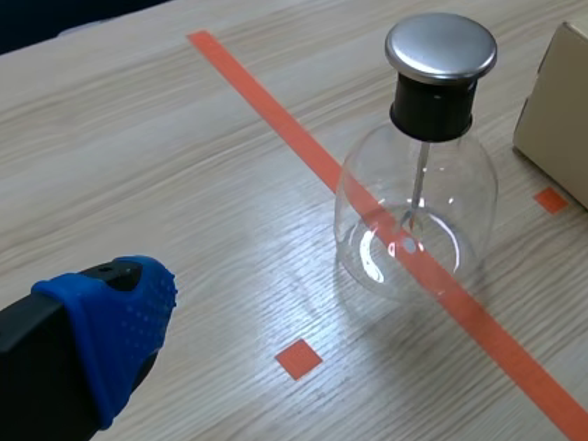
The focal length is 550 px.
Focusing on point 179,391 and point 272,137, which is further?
point 272,137

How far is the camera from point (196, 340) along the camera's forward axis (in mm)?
325

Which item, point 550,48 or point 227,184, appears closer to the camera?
point 550,48

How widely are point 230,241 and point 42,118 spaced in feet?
0.659

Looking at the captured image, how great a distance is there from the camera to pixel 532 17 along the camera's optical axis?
21.09 inches

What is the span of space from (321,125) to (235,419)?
0.240 m

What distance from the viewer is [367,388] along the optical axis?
30.0cm

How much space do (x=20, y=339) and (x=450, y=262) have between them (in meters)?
0.271

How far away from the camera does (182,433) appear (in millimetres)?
290

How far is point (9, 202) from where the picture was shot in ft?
1.314

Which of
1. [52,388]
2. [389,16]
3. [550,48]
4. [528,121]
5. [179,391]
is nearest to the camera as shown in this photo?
[52,388]

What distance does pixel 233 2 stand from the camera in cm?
55.9

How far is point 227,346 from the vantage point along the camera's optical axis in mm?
322

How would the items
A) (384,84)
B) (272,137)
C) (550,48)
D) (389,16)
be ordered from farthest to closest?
(389,16) → (384,84) → (272,137) → (550,48)

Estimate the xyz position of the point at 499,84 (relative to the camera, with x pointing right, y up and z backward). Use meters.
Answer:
(0.178, 0.118, -0.469)

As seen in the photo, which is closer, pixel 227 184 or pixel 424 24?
pixel 424 24

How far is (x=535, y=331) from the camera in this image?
1.044ft

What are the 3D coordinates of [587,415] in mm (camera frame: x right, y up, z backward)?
(162, -108, -283)

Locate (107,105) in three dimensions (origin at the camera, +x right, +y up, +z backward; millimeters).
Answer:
(-149, 91, -464)

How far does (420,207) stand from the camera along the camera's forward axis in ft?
0.938

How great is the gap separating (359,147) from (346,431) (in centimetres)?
15.5

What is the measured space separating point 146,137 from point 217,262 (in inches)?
5.30

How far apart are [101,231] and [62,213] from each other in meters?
0.035
